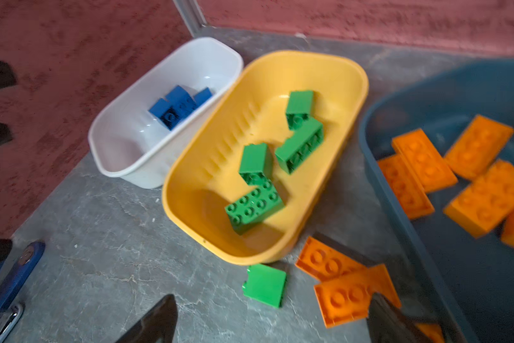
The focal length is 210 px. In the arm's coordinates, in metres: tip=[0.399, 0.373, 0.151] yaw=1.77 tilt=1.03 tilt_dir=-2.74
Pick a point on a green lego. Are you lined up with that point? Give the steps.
Green lego: at (263, 287)
Where the gripper would land, going straight down: (309, 313)
Offset right in the image ~ -0.042 m
Offset up in the image ~ 0.022 m
Image right, in the arm's axes = (cos(yaw), sin(yaw)) = (cos(1.77), sin(1.77)) = (-0.198, 0.980)
Image up, in the arm's axes = (-sin(yaw), cos(yaw)) = (-0.980, -0.198)
Move = offset right * image right + offset up * image up = -0.042 * (-0.198, 0.980) + 0.022 * (-0.980, -0.198) = (-0.013, -0.046) m
New position = tip + move = (0.399, 0.373) + (-0.013, -0.046) = (0.386, 0.327) m
Length of the move = sqrt((-0.013)**2 + (-0.046)**2) = 0.048 m
Lined up (within 0.02 m)? 0.048 >= 0.02, so no
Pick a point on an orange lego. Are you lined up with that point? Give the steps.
Orange lego: at (487, 200)
Where the gripper would land, going straight down: (309, 313)
Offset right in the image ~ 0.164 m
Offset up in the image ~ 0.077 m
Image right, in the arm's axes = (cos(yaw), sin(yaw)) = (cos(1.77), sin(1.77)) = (-0.198, 0.980)
Image up, in the arm's axes = (-sin(yaw), cos(yaw)) = (-0.980, -0.198)
Move = offset right * image right + offset up * image up = 0.164 * (-0.198, 0.980) + 0.077 * (-0.980, -0.198) = (-0.108, 0.145) m
New position = tip + move = (0.399, 0.373) + (-0.108, 0.145) = (0.291, 0.518) m
Length of the move = sqrt((-0.108)**2 + 0.145**2) = 0.181 m
Lined up (within 0.02 m)? 0.181 >= 0.02, so no
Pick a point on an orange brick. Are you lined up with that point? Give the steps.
Orange brick: at (428, 166)
Where the gripper would land, going straight down: (309, 313)
Offset right in the image ~ 0.134 m
Offset up in the image ~ 0.120 m
Image right, in the arm's axes = (cos(yaw), sin(yaw)) = (cos(1.77), sin(1.77)) = (-0.198, 0.980)
Image up, in the arm's axes = (-sin(yaw), cos(yaw)) = (-0.980, -0.198)
Move = offset right * image right + offset up * image up = 0.134 * (-0.198, 0.980) + 0.120 * (-0.980, -0.198) = (-0.144, 0.108) m
New position = tip + move = (0.399, 0.373) + (-0.144, 0.108) = (0.255, 0.481) m
Length of the move = sqrt((-0.144)**2 + 0.108**2) = 0.180 m
Lined up (within 0.02 m)? 0.180 >= 0.02, so no
